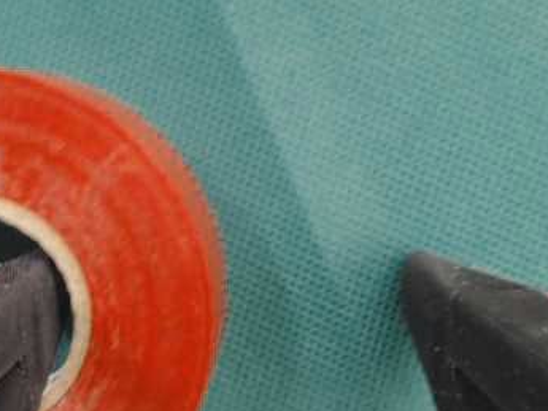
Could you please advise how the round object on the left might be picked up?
Grip its ring wall gently, with one finger inside the hole and the other outside.
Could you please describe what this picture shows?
A close-up shows part of a red-orange ring-shaped roll, which looks like tape, on a teal textured fabric, with dark gripper fingers at the lower left and lower right.
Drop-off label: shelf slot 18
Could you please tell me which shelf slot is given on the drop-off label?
Slot 18
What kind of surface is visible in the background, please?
A teal woven-looking fabric
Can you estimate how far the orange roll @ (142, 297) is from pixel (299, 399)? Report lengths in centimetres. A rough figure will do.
4 cm
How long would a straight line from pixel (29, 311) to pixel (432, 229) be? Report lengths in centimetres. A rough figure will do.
7 cm
